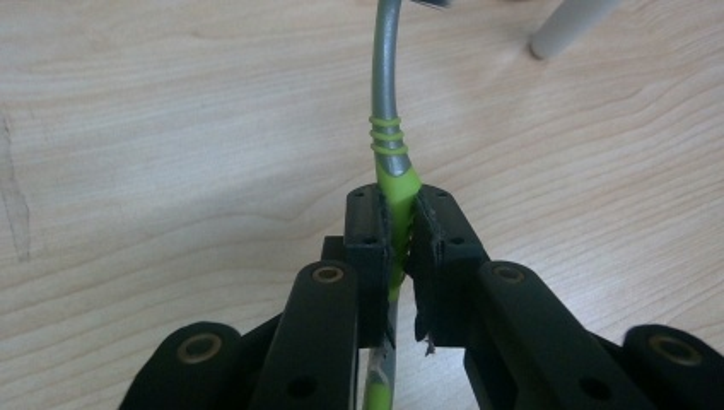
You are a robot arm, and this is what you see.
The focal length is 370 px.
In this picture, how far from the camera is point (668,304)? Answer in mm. ~197 millimetres.
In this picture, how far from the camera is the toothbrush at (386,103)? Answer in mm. ~95 millimetres.
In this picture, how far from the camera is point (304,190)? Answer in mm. ~186 millimetres.
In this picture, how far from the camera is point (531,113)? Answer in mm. ~208 millimetres.
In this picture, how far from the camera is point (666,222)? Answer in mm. ~206 millimetres.
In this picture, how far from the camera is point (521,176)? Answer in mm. ~200 millimetres.
